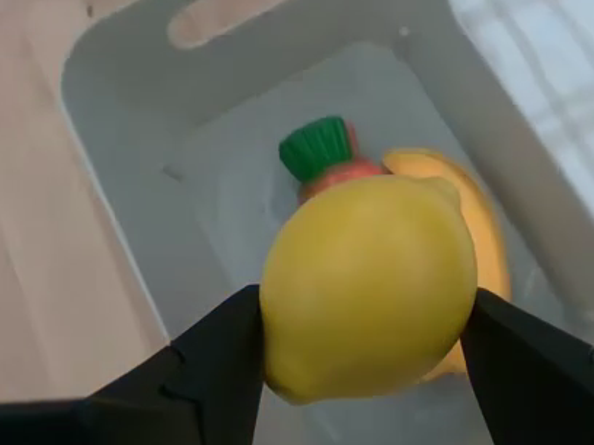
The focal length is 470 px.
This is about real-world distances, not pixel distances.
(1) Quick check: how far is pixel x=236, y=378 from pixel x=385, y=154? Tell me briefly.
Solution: Close to 15.4cm.
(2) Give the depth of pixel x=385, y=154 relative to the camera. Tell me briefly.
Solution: Pixel x=385, y=154 sits about 21.1cm away.
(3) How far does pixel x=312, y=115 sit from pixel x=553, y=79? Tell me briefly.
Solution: approx 10.4cm
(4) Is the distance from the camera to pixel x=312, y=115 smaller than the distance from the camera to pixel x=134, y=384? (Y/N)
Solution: N
